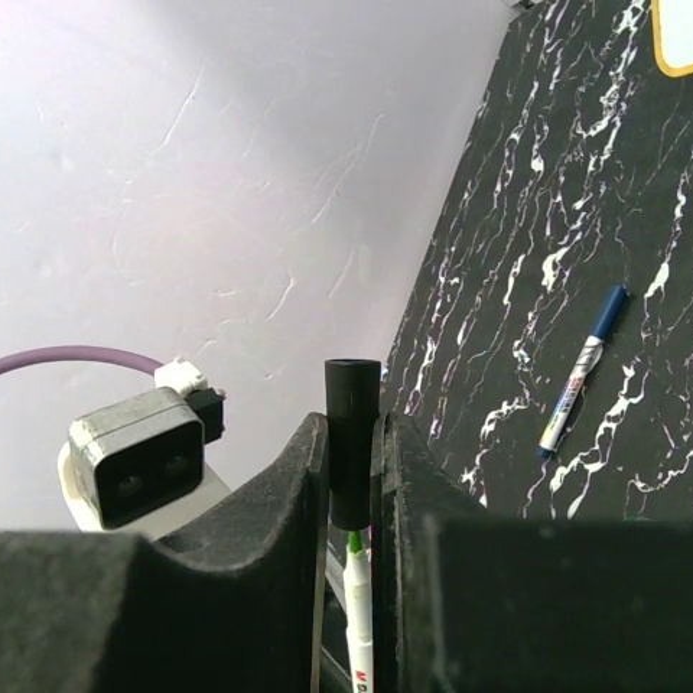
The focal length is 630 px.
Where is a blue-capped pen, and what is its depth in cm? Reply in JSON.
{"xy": [592, 347], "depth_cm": 47.1}
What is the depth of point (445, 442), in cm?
61.2
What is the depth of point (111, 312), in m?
0.683
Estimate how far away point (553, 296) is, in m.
0.542
